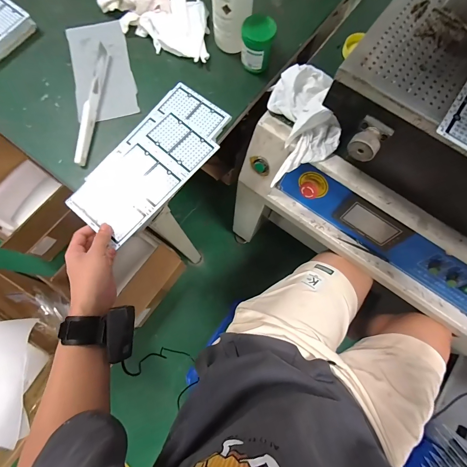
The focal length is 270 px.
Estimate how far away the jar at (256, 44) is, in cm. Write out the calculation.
Edge pixels: (264, 14), (248, 71)
Physical size ≈ 11.5 cm
Apparent size = √((264 - 248)² + (71 - 14)²) = 59 px
Depth = focal length × physical size / apparent size = 270 × 11.5 / 59 = 52.6 cm
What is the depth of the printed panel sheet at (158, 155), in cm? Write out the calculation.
Edge pixels: (211, 102), (90, 227)
Physical size ≈ 29.7 cm
Apparent size = √((211 - 90)² + (227 - 102)²) = 174 px
Depth = focal length × physical size / apparent size = 270 × 29.7 / 174 = 46.1 cm
